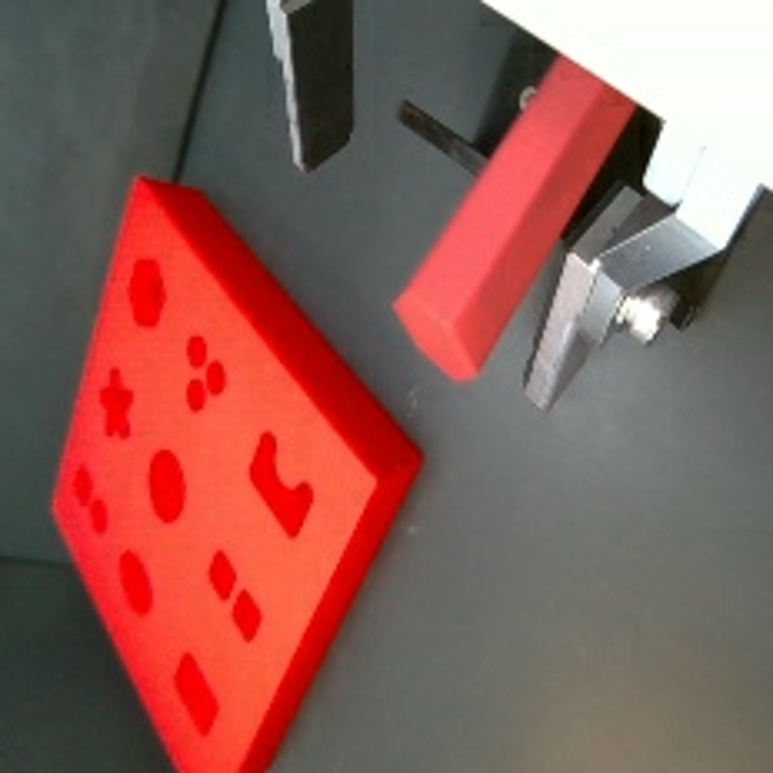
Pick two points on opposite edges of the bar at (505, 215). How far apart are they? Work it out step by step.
Physical size ≈ 3.0 cm
Edge pixels: (471, 192), (551, 246)
Apparent size = √((551 - 471)² + (246 - 192)²) = 97 px
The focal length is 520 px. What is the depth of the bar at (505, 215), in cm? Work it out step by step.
Depth = focal length · physical size / apparent size = 520 · 3.0 / 97 = 16.1 cm
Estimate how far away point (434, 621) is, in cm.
29.4
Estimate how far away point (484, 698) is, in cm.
28.0
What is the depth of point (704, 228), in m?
0.086
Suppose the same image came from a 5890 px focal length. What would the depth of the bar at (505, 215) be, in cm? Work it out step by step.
Depth = focal length · physical size / apparent size = 5890 · 3.0 / 97 = 182.2 cm
